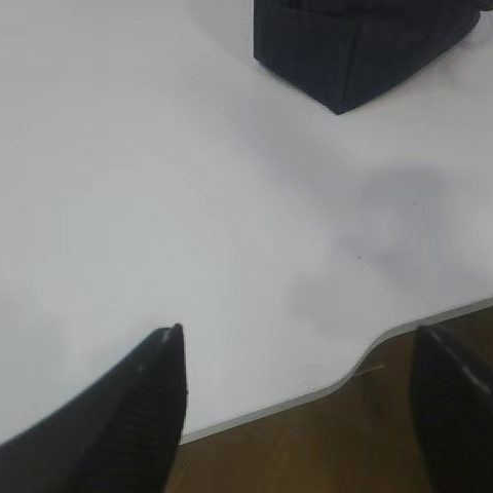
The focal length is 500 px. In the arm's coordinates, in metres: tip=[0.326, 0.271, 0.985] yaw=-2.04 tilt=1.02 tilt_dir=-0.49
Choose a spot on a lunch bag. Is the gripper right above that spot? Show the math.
Lunch bag: pixel (356, 46)
Going straight down, the gripper lands: below the image
Offset right in the image ≈ 0.056 m
Offset up in the image ≈ 0.342 m
Image right, in the arm's axes = (cos(yaw), sin(yaw)) = (cos(-2.04), sin(-2.04)) = (-0.452, -0.892)
Image up, in the arm's axes = (-sin(yaw), cos(yaw)) = (0.892, -0.452)
Move = offset right · image right + offset up · image up = 0.056 · (-0.452, -0.892) + 0.342 · (0.892, -0.452) = (0.280, -0.205) m
Target = tip + move = (0.326, 0.271) + (0.280, -0.205) = (0.606, 0.066) m
Distance to move = √(0.280² + (-0.205)²) = 0.347 m
Lined up (within 0.02 m)? 0.347 ≥ 0.02, so no
